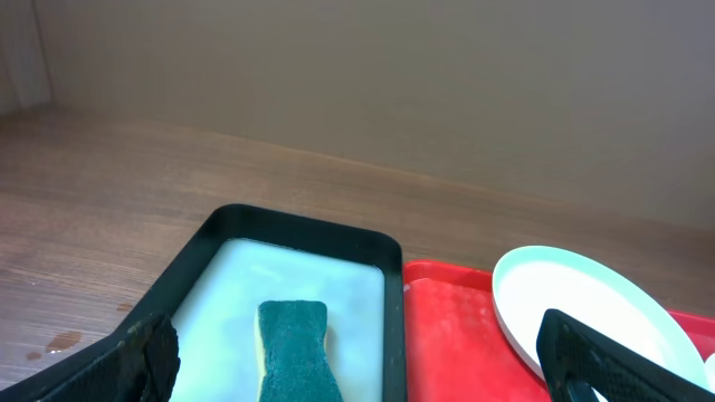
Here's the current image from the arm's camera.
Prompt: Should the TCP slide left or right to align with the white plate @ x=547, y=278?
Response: In this image, the white plate @ x=547, y=278 sits on the gripper's right.

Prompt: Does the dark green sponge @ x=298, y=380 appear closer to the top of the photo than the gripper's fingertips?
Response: No.

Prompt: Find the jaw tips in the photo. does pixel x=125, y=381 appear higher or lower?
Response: Pixel x=125, y=381 is lower in the photo.

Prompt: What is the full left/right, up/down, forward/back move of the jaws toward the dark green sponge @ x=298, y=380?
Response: The fingertips will meet the dark green sponge @ x=298, y=380 after a gripper-frame move of 3.7 centimeters to the left, 13.1 centimeters down and 8.5 centimeters forward.

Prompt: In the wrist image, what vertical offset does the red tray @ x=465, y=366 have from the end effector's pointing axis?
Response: The gripper-frame vertical offset from the gripper line to the red tray @ x=465, y=366 comes out to 18.2 centimeters down.

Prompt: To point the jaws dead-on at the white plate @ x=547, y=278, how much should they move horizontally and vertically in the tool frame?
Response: To line the gripper up with the white plate @ x=547, y=278 in its own frame, it should move 20.8 centimeters to the right and 17.7 centimeters down.

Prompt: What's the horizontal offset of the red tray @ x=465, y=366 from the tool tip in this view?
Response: The left-right offset of the red tray @ x=465, y=366 with respect to the end effector is 8.9 centimeters to the right.

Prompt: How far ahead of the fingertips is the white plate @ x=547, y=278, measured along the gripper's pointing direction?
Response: The remaining forward travel before the fingers are even with the white plate @ x=547, y=278 is 24.8 centimeters.

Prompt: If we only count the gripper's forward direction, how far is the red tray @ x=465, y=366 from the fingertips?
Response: Along the tool axis, the red tray @ x=465, y=366 sits beyond the tool tip by 13.8 centimeters.

